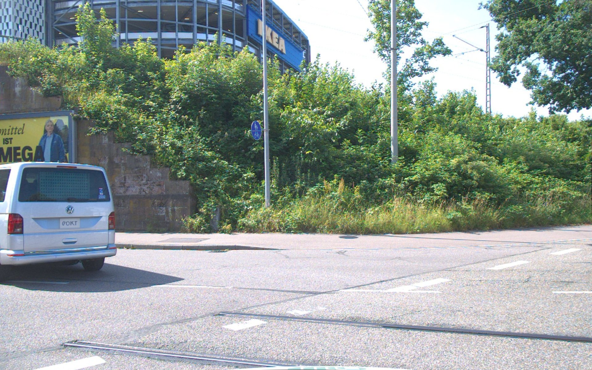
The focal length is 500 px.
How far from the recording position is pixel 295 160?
18.3m

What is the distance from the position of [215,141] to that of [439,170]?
8670 millimetres

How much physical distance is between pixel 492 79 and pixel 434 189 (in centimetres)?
2346

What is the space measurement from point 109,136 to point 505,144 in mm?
19848

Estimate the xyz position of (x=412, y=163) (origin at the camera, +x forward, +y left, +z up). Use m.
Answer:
(18.70, -4.19, 0.65)

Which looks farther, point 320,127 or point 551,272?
point 320,127

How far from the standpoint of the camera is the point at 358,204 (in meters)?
17.6

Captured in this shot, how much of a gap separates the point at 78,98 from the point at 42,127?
1.75 meters

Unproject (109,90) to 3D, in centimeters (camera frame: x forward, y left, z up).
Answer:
(2059, 790, 361)

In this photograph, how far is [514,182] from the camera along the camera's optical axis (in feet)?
70.2

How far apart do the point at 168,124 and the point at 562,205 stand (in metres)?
17.5

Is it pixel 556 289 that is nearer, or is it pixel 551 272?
pixel 556 289

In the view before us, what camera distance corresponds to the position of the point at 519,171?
23317 millimetres

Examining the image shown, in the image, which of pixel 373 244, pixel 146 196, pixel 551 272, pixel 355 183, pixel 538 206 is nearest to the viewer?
pixel 551 272

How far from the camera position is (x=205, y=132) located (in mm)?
19674

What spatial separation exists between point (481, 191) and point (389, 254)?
936 centimetres

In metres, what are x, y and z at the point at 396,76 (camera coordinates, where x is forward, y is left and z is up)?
(27.10, -5.19, 5.48)

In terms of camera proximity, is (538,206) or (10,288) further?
(538,206)

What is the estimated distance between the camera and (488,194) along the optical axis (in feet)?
62.6

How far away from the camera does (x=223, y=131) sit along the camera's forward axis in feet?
64.9

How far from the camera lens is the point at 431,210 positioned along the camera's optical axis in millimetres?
17511

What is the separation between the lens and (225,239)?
14.7 m

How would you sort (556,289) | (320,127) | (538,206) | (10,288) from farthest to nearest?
(320,127)
(538,206)
(10,288)
(556,289)
